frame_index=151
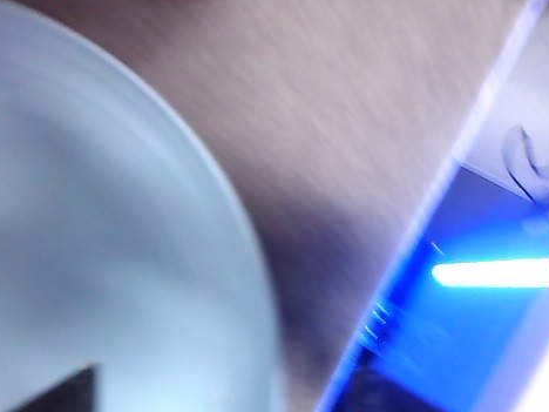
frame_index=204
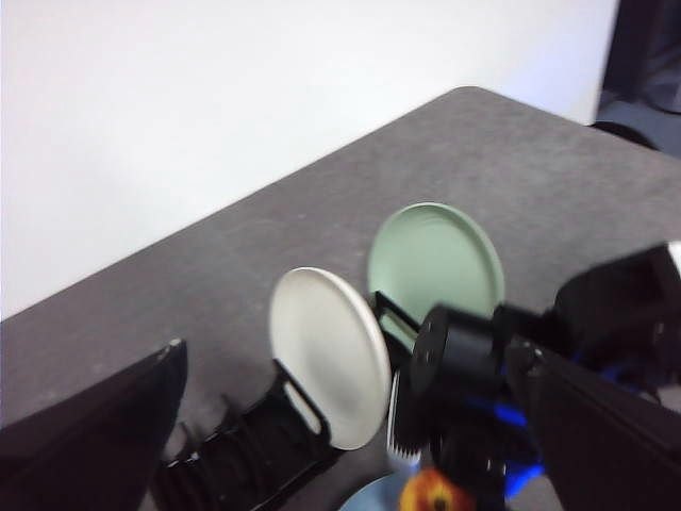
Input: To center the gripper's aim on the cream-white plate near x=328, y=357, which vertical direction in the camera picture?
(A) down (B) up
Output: (A) down
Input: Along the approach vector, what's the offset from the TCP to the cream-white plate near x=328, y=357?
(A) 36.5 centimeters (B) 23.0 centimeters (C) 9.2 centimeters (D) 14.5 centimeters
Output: (A) 36.5 centimeters
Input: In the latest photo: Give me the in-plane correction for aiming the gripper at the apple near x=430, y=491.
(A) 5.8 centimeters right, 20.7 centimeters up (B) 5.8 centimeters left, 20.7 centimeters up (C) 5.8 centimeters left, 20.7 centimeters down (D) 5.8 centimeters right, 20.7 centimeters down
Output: (D) 5.8 centimeters right, 20.7 centimeters down
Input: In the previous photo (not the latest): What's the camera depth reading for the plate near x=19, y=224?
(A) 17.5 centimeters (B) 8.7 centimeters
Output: (A) 17.5 centimeters
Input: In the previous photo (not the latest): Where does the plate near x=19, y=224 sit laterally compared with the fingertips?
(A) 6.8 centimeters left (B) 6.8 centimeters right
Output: (A) 6.8 centimeters left
